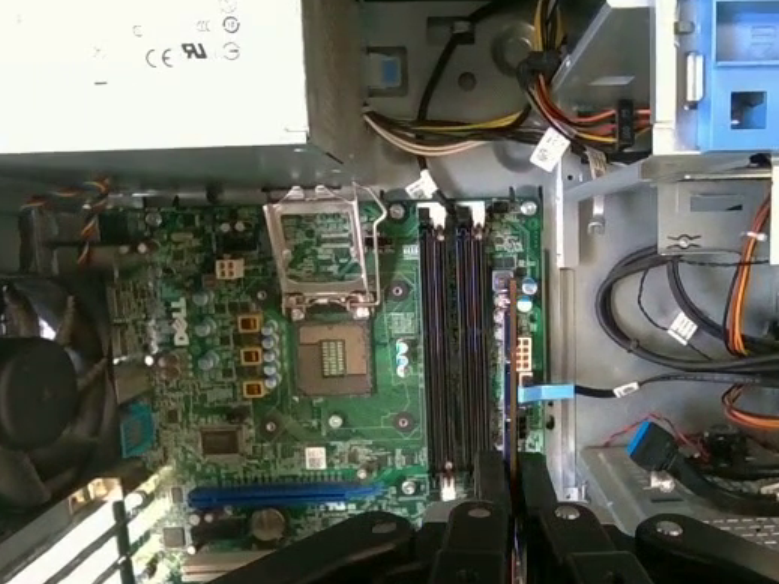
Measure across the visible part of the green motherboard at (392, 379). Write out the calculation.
True size ≈ 23.1 cm
Edge pixels: (130, 407), (544, 363)
Size in the image = sqrt((544 - 130)^2 + (407 - 363)^2) = 416 px
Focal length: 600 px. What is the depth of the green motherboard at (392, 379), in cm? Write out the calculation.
Distance = focal length * true size / size in the image = 600 * 23.1 / 416 = 33.3 cm
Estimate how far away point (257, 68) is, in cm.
17.7
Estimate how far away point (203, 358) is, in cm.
32.6
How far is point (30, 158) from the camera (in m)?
0.191
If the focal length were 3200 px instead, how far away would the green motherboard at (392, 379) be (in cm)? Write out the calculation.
Distance = focal length * true size / size in the image = 3200 * 23.1 / 416 = 177.7 cm
